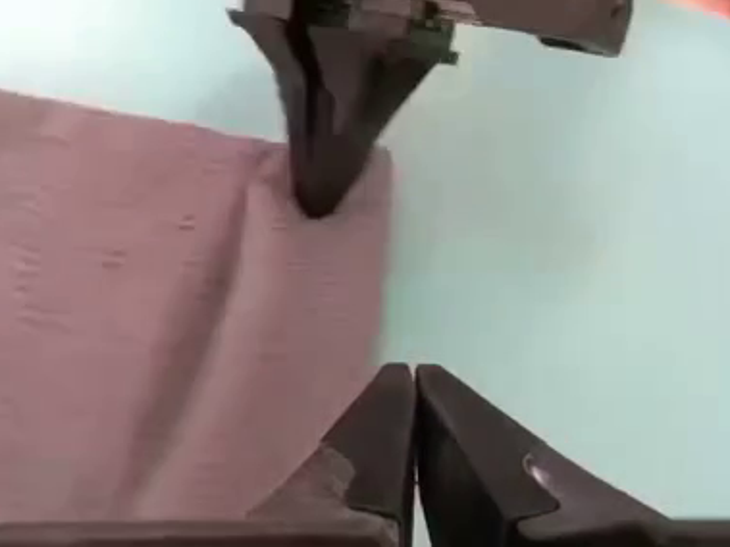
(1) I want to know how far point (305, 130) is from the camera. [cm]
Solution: 24.6
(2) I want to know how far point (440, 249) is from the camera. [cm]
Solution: 30.4
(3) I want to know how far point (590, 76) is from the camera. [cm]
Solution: 38.0
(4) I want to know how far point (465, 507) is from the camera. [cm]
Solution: 7.3
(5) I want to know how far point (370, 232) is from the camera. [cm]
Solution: 29.8
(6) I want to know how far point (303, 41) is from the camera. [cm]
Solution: 23.0
